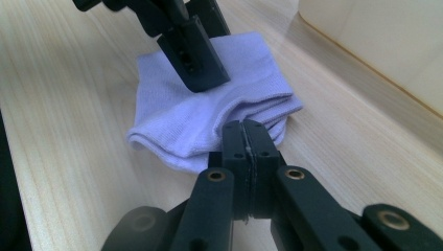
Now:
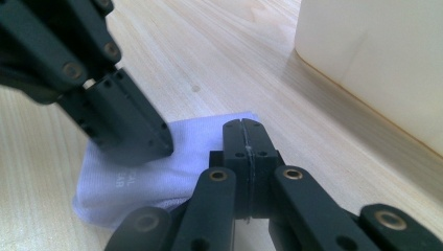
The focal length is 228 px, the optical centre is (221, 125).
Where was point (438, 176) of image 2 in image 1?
[412, 114]
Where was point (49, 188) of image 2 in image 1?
[82, 113]
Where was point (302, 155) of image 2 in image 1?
[301, 95]
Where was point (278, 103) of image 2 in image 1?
[282, 55]
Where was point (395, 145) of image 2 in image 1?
[380, 91]
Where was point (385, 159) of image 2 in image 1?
[370, 100]
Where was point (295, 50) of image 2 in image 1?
[298, 13]
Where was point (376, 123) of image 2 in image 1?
[365, 74]
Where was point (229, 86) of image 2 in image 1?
hidden
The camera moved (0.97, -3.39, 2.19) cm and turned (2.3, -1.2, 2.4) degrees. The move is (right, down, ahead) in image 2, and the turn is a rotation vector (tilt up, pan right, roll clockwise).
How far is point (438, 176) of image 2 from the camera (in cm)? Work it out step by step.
Match in image 1: (412, 114)
Lens distortion: small
Corrected for the turn = (412, 114) rotated by (-2.3, 1.2, -2.4) degrees = (419, 115)
Shift in y = 115 − 176 = -61 px
Pixels from centre = 115 − 125 = -10 px
Depth = (focal length × move down − pixels from centre × move ahead) / shift = (228 × (-3.39) − (-10) × 2.19) / (-61) = (-772.92 − (-21.9)) / (-61) = -751.02 / (-61) = 12.3 cm
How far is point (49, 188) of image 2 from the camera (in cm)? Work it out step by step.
Match in image 1: (82, 113)
Lens distortion: small
Corrected for the turn = (82, 113) rotated by (-2.3, 1.2, -2.4) degrees = (88, 128)
Shift in y = 128 − 188 = -60 px
Pixels from centre = 128 − 125 = 3 px
Depth = (focal length × move down − pixels from centre × move ahead) / shift = (228 × (-3.39) − 3 × 2.19) / (-60) = (-772.92 − 6.57) / (-60) = -779.49 / (-60) = 13.0 cm
